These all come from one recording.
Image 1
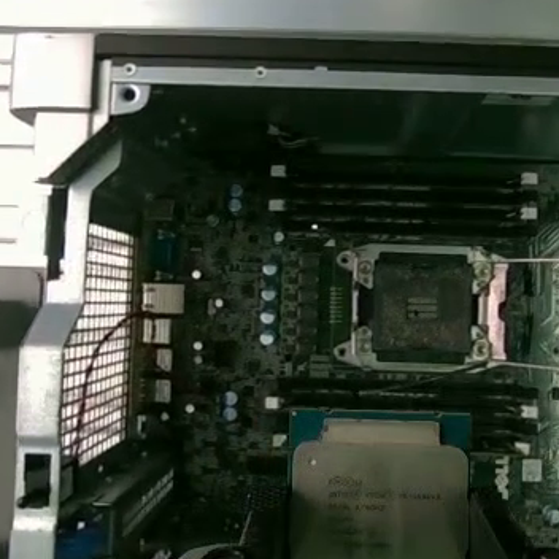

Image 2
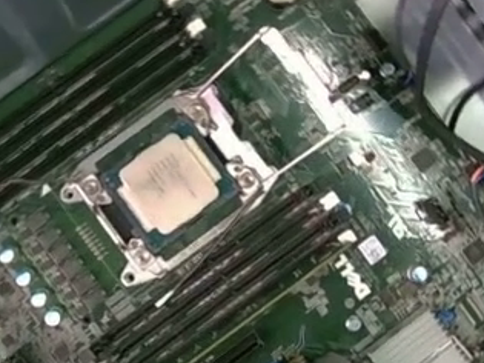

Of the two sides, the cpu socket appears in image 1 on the right.
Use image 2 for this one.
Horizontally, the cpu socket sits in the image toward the left.
